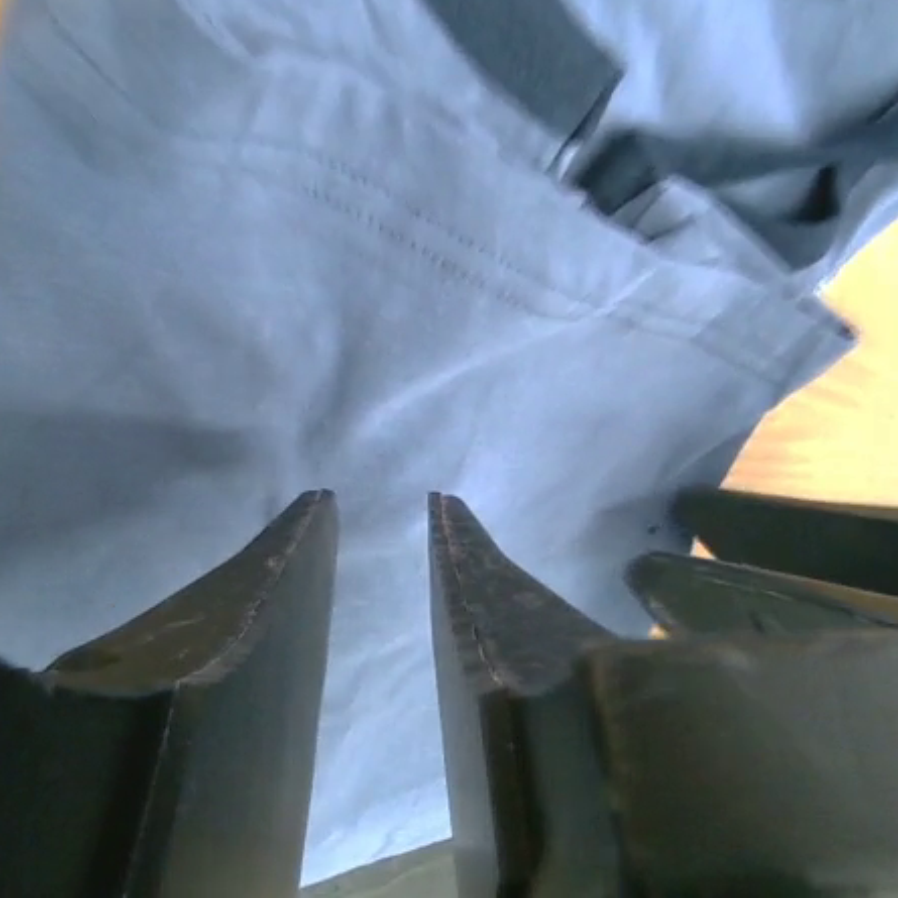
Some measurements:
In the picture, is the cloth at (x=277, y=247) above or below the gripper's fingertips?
above
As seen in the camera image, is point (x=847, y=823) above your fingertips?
no
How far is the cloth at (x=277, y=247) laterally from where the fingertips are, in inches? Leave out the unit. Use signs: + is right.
-0.8
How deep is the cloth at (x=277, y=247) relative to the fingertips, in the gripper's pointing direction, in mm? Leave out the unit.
47
